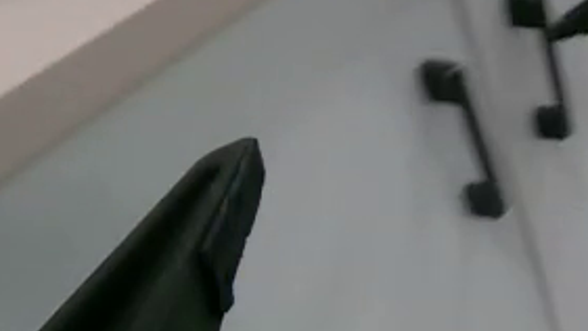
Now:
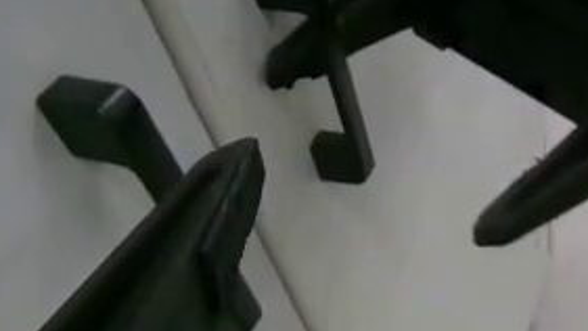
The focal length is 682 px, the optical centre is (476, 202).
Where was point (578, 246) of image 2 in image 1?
out of view
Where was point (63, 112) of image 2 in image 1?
[431, 76]
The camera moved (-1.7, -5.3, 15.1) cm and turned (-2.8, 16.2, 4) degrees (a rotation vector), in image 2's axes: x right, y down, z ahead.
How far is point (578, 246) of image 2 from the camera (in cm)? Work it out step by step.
Match in image 1: out of view, so can't triangulate
Depth by eye: about 97.1 cm
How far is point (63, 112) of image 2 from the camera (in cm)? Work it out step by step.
Match in image 1: (431, 76)
Lens distortion: small
Corrected for the turn = (431, 76) rotated by (2.8, -16.2, -4) degrees = (216, 43)
Disparity in x = 216 - 63 = 153 px
Pixels from centre = 216 - 476 = -260 px
Depth = (focal length * move right - pixels from centre * move ahead) / disparity = (682 * (-1.7) - (-260) * 15.1) / 153 = (-1159.4 - (-3926)) / 153 = 2766.6 / 153 = 18.1 cm
